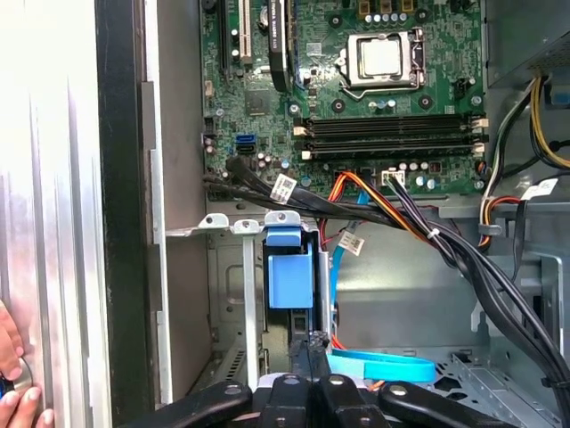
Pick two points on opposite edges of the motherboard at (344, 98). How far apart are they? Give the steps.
Real size ≈ 24.4 cm
Endpoints: (203, 98), (483, 98)
Apparent size = 483 - 203 = 280 px
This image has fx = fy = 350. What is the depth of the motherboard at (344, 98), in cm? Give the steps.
Distance = focal length * real size / apparent size = 350 * 24.4 / 280 = 30.5 cm
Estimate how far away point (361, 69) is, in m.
0.304
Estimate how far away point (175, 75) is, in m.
0.245
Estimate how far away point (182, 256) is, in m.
0.255
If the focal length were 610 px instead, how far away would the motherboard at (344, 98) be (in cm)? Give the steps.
Distance = focal length * real size / apparent size = 610 * 24.4 / 280 = 53.2 cm
